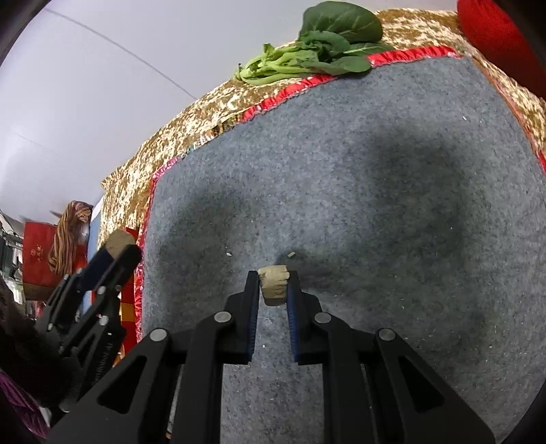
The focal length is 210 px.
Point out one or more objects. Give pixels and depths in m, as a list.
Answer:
- mat [341,171]: 0.130 m

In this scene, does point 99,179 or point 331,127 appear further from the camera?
point 99,179

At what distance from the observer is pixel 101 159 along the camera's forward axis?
1.250 feet

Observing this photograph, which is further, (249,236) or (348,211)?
(249,236)

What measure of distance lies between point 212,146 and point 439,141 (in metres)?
0.204

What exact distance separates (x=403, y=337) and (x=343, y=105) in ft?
0.518

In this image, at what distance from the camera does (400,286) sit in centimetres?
9.8

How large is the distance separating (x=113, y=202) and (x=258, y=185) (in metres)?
0.425

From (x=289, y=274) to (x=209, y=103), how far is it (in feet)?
0.855

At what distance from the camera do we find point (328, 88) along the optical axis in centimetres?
14.0

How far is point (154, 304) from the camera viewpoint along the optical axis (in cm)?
20.0

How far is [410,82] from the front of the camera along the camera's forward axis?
102 millimetres

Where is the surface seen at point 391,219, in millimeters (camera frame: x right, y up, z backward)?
(70, 4, -109)

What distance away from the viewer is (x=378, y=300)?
102 mm

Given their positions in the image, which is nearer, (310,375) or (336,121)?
(310,375)

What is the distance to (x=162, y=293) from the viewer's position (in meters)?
0.200

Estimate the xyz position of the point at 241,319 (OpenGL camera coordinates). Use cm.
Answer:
(-1.2, -3.8, -7.9)

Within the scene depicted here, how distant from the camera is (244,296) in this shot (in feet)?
0.309
